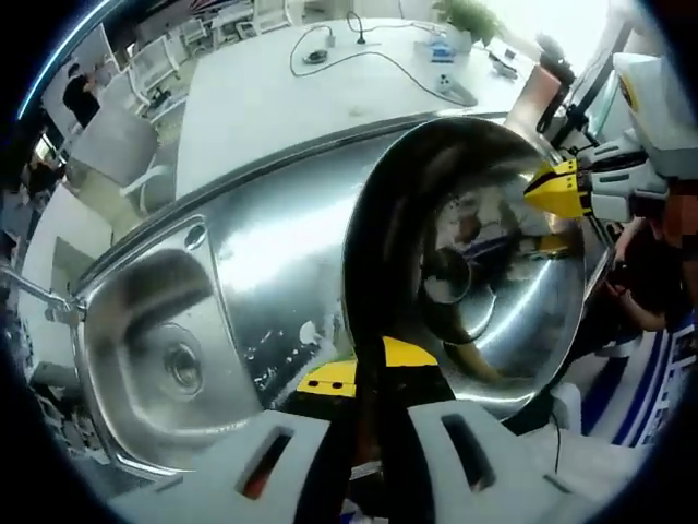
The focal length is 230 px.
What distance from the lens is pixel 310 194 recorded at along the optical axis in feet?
0.93

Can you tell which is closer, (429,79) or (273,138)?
(273,138)

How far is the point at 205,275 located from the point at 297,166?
19.1cm

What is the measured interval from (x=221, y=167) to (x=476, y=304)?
440 millimetres

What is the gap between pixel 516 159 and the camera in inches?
5.38

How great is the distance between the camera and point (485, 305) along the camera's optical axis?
173 mm

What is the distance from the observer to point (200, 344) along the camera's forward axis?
212 mm

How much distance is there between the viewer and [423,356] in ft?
0.29

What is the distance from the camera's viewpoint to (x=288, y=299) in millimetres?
235

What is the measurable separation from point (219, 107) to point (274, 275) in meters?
0.52

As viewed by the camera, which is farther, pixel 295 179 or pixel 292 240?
pixel 295 179

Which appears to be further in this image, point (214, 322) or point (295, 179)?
point (295, 179)

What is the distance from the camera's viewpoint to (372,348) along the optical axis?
109 millimetres

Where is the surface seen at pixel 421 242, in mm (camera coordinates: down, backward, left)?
(-5, -162, -47)

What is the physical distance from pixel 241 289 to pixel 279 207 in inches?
4.35

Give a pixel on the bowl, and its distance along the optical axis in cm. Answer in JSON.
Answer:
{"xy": [480, 251], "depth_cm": 18.0}

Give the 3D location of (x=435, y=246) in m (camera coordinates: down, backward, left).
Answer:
(-0.003, -0.171, -0.061)

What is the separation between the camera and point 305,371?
20.6 cm
